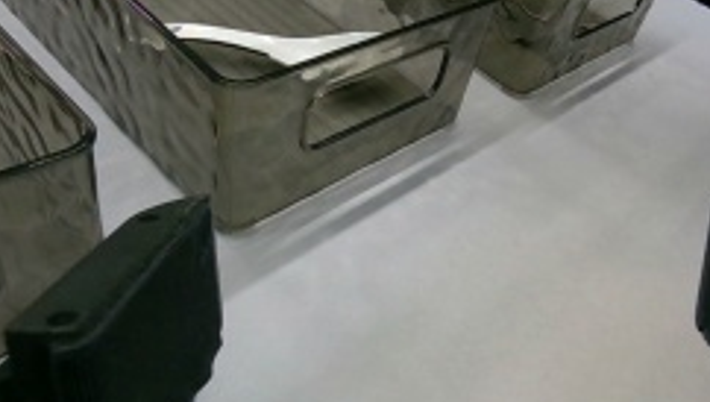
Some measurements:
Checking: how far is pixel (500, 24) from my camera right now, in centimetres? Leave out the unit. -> 35.3
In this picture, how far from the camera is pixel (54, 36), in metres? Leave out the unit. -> 0.314
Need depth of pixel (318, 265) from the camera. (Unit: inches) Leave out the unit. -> 10.3
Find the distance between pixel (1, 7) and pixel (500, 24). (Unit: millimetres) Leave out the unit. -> 269
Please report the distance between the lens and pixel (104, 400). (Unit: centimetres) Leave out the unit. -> 7.0
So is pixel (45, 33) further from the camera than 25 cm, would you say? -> Yes
